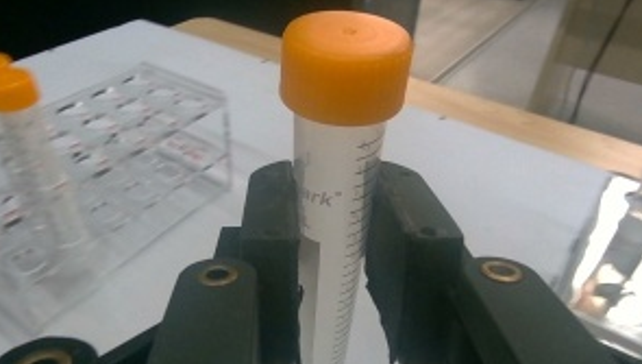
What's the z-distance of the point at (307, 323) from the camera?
0.106 m

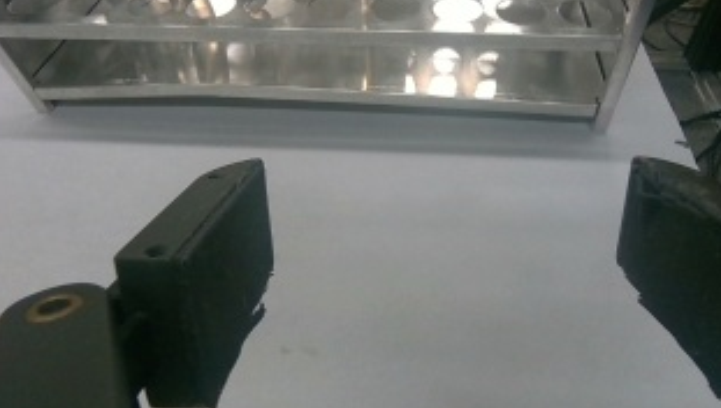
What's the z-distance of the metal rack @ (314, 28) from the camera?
0.181 m

